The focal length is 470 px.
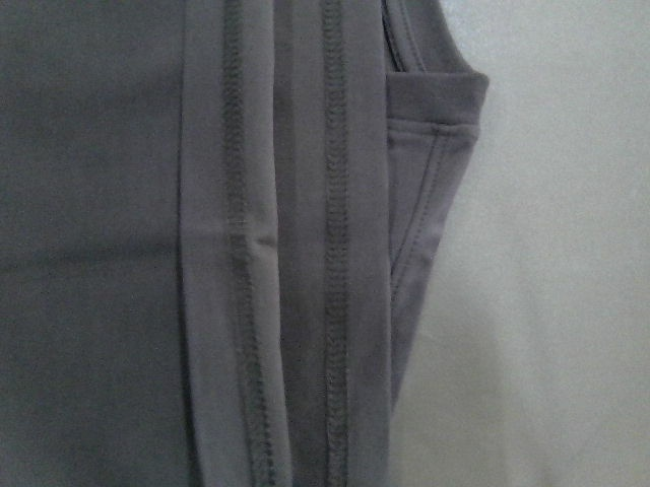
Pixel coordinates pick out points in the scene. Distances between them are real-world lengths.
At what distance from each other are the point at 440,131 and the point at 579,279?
0.072 m

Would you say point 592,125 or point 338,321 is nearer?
point 338,321

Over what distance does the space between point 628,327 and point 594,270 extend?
0.075ft

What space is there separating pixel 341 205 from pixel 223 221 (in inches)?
1.57

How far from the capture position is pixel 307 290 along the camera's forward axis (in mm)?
156

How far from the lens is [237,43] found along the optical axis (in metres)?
0.168

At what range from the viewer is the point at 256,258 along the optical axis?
0.507 ft

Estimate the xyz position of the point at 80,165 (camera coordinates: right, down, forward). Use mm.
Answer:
(-83, -26, 158)

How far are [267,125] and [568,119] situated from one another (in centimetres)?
11.2

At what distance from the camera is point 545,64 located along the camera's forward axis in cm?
17.8

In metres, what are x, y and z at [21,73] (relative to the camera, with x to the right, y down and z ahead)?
(-0.105, -0.058, 0.161)

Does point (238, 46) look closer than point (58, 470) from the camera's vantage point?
No

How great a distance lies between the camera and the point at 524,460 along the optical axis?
0.515 ft

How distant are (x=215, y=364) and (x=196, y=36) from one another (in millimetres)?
114

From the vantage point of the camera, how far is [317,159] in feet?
0.535

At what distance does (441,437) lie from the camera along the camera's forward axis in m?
0.156

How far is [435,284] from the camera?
0.537ft

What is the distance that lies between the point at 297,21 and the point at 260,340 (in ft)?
0.374

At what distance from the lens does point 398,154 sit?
168 mm

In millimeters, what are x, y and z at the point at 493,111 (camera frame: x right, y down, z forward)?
(62, -49, 174)
